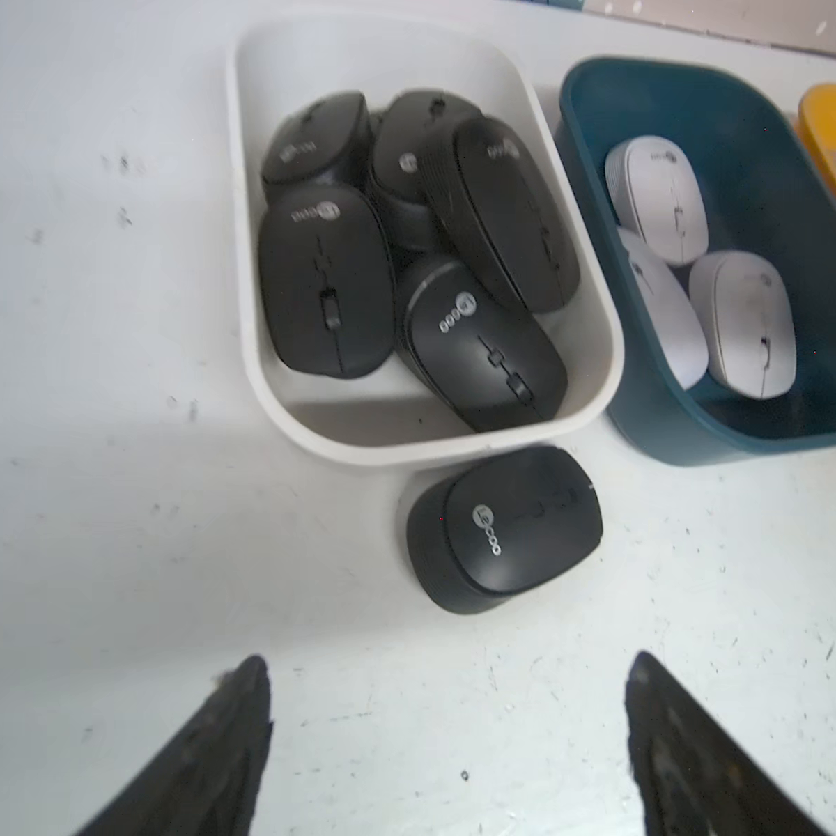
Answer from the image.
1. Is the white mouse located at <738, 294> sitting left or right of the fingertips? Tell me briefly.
The white mouse located at <738, 294>? right.
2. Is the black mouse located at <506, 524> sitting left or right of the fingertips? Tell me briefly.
The black mouse located at <506, 524>? right.
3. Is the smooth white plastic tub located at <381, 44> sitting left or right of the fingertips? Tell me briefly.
The smooth white plastic tub located at <381, 44>? left.
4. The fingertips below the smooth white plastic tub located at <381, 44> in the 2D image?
Yes.
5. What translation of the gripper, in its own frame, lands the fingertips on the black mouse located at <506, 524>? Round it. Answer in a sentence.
Move the gripper 3 cm right, 5 cm down and 10 cm forward.
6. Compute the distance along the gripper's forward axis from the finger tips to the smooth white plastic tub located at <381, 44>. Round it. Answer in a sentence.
I'd say 28 cm.
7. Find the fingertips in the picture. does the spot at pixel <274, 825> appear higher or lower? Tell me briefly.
In the picture, the spot at pixel <274, 825> appears lower than the fingertips.
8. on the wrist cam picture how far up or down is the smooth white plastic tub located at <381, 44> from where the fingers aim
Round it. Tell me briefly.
Looks like 14 cm up.
